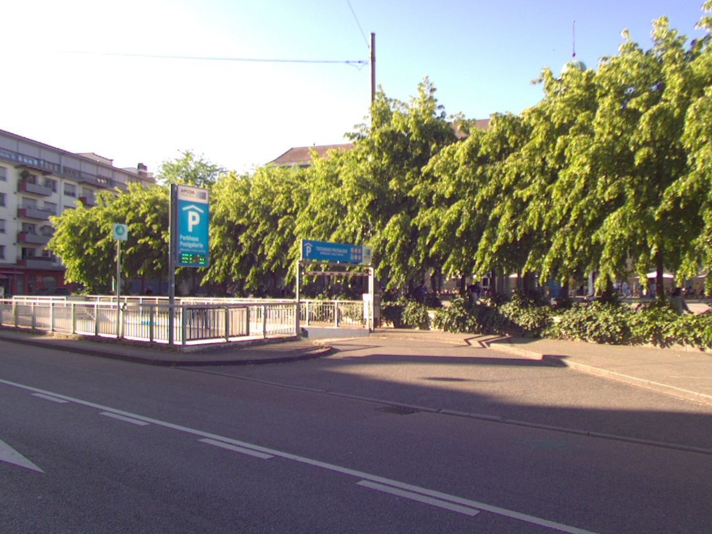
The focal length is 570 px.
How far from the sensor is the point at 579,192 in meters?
14.1

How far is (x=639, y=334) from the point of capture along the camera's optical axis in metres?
14.2

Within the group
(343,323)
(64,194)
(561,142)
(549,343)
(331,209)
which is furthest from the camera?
(64,194)

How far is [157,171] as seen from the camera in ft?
172

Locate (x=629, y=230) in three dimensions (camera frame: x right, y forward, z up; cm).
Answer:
(588, 1275, 76)

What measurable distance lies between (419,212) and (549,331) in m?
5.74

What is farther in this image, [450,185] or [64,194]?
[64,194]

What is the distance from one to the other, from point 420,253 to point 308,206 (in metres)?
6.64

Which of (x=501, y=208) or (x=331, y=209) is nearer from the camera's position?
(x=501, y=208)

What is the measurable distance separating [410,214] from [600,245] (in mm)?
6428

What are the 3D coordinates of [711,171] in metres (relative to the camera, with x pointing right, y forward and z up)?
(7.02, 11.86, 1.83)

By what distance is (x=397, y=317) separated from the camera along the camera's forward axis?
68.7 ft

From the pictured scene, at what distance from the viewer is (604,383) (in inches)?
379

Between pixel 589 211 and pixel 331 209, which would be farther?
pixel 331 209

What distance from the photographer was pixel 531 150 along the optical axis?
15409mm

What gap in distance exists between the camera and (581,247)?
48.9 feet

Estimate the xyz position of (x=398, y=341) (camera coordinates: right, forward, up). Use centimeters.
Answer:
(131, 1821, -229)

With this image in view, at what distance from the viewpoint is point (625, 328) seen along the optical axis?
47.1ft

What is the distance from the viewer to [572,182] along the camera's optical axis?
48.6 ft

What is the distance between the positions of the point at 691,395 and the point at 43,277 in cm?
7095

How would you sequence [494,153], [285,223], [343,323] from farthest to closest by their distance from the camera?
[285,223] > [343,323] > [494,153]

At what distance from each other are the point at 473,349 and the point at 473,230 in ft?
13.2

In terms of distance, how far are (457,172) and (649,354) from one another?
23.4 ft
